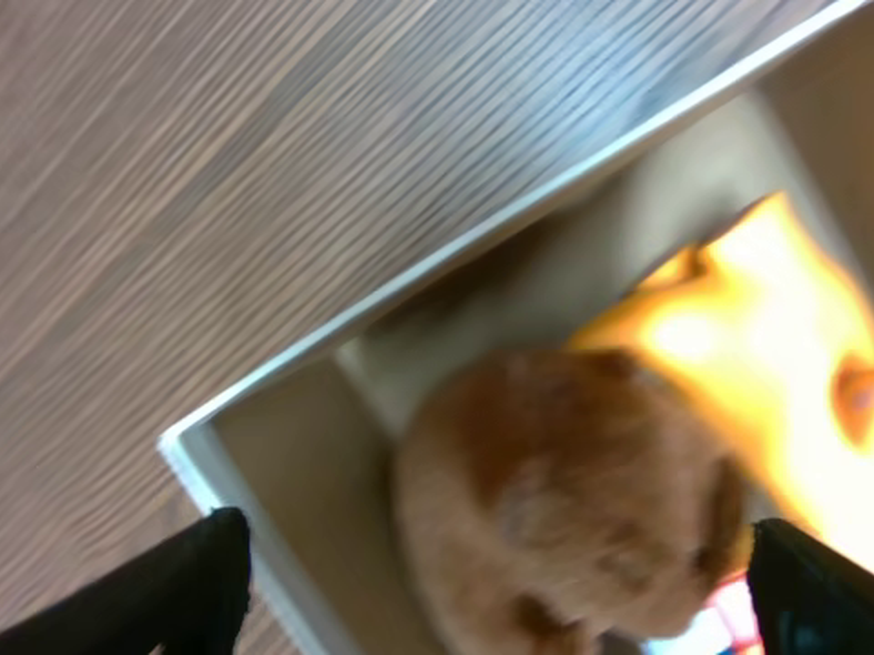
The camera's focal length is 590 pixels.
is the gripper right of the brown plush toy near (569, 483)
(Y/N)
N.

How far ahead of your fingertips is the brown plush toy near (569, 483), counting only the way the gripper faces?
1.4 in from the fingertips.

